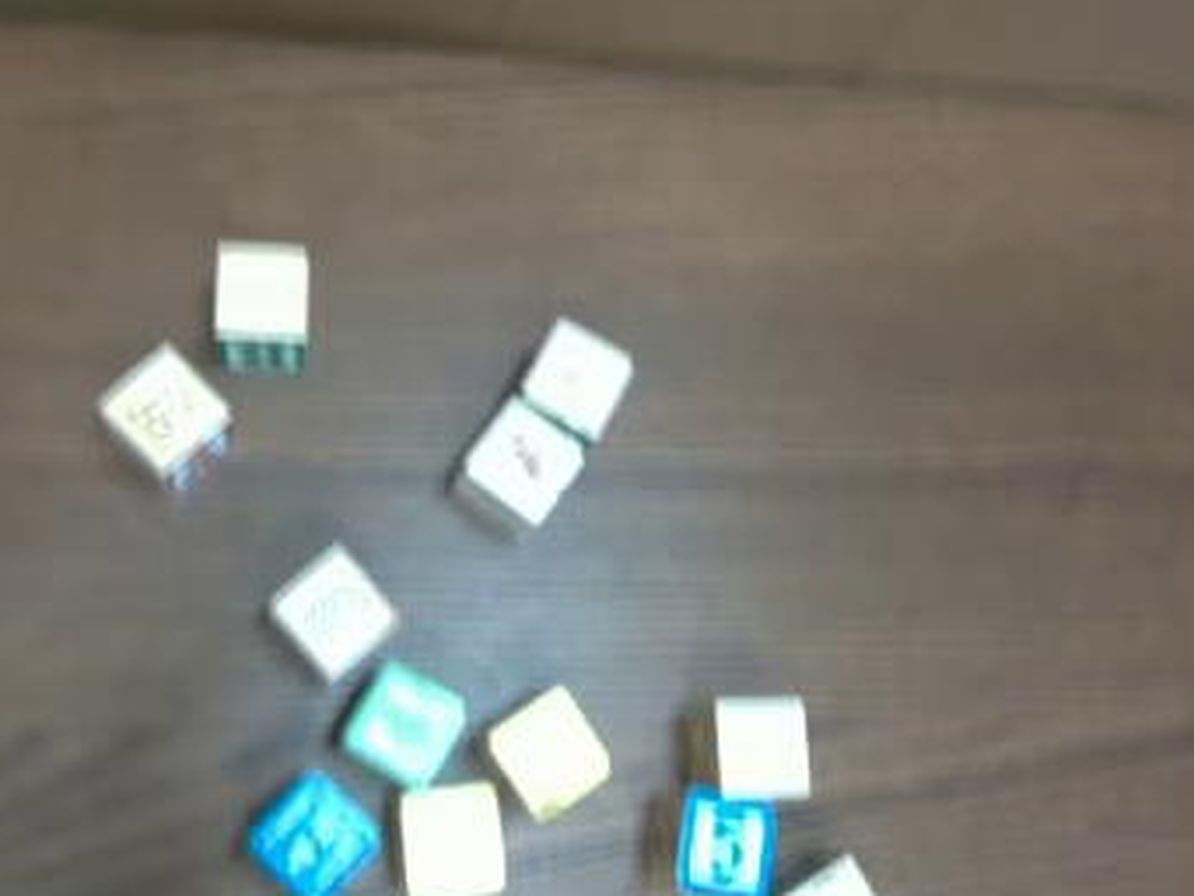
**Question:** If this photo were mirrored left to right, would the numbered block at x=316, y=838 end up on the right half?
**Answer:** yes

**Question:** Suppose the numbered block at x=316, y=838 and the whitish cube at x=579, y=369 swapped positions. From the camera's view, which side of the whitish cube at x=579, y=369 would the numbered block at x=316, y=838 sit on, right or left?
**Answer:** right

